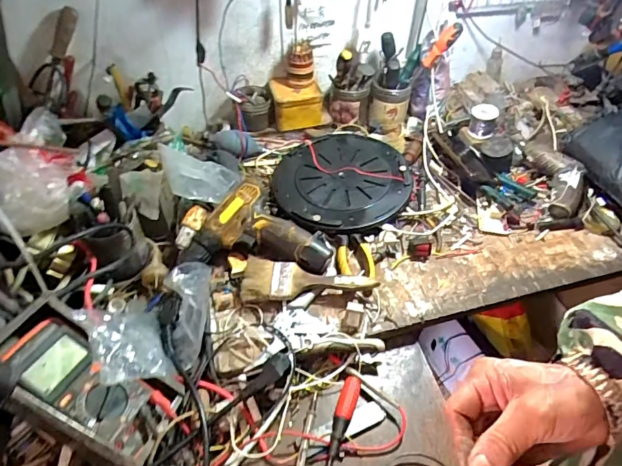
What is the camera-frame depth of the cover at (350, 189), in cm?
77.9
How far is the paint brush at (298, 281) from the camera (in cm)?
62.2
